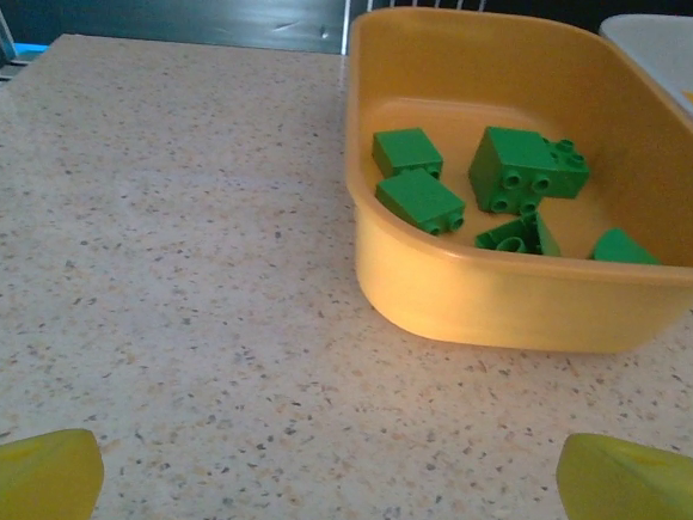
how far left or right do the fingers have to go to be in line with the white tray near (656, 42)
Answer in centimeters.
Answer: I'd say 23.6 centimeters right.
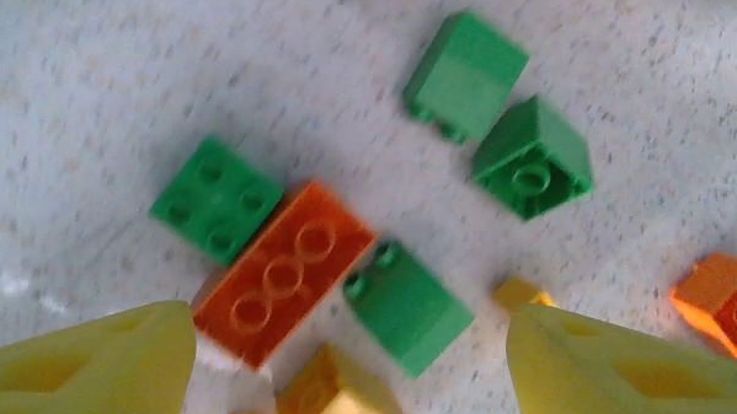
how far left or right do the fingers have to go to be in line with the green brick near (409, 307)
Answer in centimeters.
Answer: I'd say 2.1 centimeters right.
